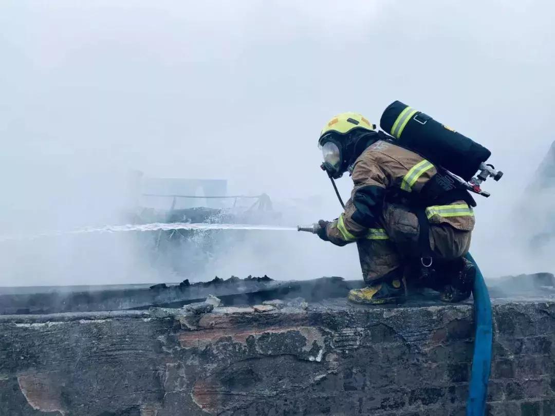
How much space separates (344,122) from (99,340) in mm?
2092

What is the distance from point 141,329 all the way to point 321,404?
1.08 meters

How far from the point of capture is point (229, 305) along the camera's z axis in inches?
117

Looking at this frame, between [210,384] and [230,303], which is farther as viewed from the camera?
[230,303]

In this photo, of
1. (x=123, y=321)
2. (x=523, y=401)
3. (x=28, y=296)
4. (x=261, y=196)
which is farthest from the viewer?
(x=261, y=196)

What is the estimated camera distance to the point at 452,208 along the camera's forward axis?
2.66 meters

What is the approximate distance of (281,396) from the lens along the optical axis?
2.38 m

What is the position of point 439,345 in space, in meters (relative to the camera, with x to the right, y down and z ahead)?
(0.97, 0.83, 2.61)

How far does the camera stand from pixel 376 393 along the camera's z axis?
8.28ft

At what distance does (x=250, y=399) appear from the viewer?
2.34 meters

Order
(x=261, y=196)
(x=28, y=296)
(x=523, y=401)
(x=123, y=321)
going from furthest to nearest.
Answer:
(x=261, y=196) > (x=28, y=296) > (x=523, y=401) > (x=123, y=321)

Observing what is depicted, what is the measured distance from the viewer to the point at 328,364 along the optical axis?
245 cm

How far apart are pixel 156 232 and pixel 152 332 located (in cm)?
690

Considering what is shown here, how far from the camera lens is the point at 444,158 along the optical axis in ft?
8.71

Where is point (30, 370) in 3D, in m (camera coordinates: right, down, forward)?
(-1.19, 0.78, 2.10)

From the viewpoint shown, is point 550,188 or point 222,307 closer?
point 222,307

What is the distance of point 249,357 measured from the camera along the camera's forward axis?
2336 millimetres

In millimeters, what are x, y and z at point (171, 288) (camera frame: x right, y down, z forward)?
(-767, 585, 3154)

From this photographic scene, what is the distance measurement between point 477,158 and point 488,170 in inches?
4.2

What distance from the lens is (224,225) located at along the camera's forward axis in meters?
9.10

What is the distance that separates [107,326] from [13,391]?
51 cm

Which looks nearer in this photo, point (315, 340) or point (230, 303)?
point (315, 340)

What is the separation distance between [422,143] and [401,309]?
1016 mm
